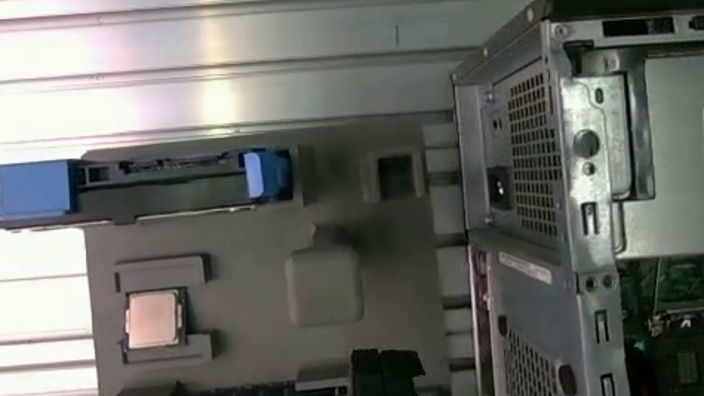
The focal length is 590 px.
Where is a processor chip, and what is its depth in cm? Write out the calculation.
Position in the image: (154, 313)
Opposite edges: (154, 291), (154, 347)
Apparent size = 347 - 291 = 56 px
True size ~ 3.3 cm
Distance = focal length * true size / apparent size = 590 * 3.3 / 56 = 34.8 cm
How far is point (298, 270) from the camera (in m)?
0.231
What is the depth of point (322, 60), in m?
0.383
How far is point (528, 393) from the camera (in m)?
0.271
